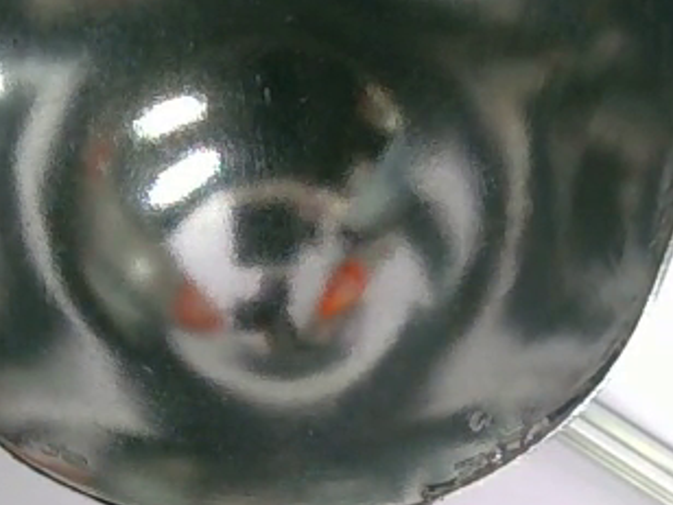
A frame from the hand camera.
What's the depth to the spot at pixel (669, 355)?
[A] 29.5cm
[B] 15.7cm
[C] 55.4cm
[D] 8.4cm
[C] 55.4cm
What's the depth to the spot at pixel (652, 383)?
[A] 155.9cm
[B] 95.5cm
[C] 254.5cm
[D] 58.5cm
[D] 58.5cm
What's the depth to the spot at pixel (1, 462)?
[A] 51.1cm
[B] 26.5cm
[A] 51.1cm
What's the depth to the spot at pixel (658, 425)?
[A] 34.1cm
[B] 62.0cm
[B] 62.0cm
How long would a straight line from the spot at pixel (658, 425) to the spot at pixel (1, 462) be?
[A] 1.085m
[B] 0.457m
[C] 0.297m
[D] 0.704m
[B] 0.457m
